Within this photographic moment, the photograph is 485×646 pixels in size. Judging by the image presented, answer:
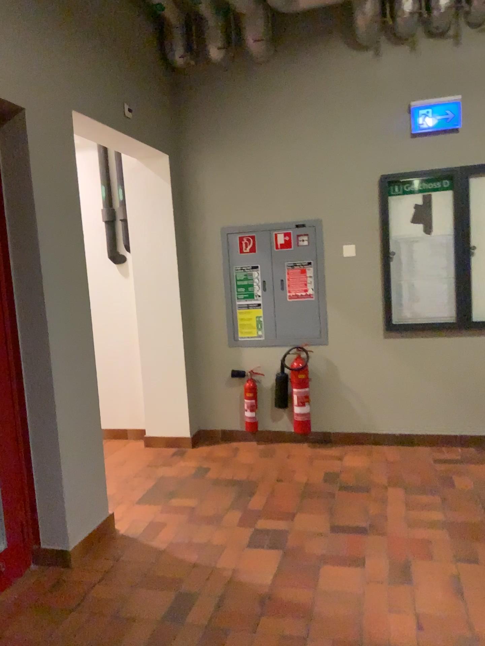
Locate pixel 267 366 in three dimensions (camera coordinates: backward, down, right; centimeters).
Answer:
(-425, 40, 21)

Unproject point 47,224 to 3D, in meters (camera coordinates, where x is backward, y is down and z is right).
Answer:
(-2.58, -0.44, -0.93)

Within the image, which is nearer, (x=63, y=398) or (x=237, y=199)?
(x=63, y=398)

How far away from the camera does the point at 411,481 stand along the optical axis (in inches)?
132

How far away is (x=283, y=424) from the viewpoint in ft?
13.9

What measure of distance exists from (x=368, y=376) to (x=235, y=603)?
2173mm

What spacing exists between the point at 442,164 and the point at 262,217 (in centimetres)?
133

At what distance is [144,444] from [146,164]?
2.23 m

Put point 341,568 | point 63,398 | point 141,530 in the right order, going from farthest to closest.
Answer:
point 141,530 → point 63,398 → point 341,568

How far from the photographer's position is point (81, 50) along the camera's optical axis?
292 centimetres

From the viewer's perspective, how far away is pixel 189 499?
3.30m

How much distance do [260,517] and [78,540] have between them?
981 millimetres

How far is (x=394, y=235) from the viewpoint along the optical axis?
388cm

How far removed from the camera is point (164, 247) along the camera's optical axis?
418 cm

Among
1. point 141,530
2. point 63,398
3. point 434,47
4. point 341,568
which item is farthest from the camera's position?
point 434,47

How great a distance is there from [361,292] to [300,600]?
2.31 metres

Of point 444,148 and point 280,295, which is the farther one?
point 280,295

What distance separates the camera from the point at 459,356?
3850 millimetres

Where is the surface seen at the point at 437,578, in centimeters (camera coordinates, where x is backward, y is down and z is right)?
(-235, 115, 86)

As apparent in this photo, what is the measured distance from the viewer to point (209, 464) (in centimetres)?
386

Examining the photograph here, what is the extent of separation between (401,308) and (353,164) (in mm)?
1108

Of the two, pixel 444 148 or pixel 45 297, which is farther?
pixel 444 148

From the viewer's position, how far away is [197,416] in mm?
4426
